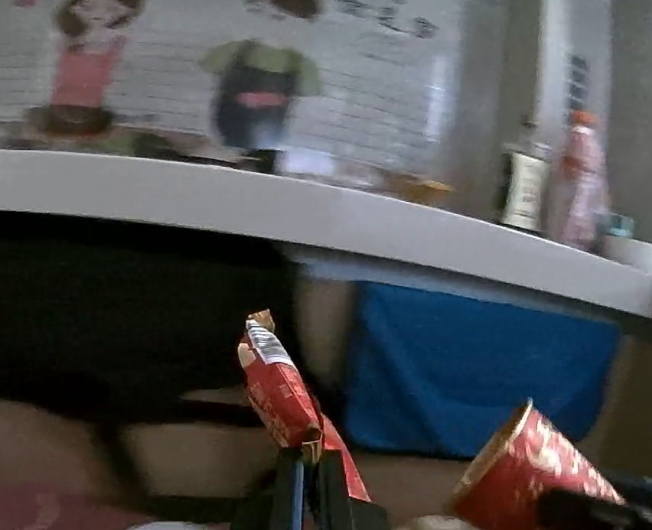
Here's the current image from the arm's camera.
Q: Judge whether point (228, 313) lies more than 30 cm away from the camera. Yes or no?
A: Yes
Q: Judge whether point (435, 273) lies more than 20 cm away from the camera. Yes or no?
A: Yes
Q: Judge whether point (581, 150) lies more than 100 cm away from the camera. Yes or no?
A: No
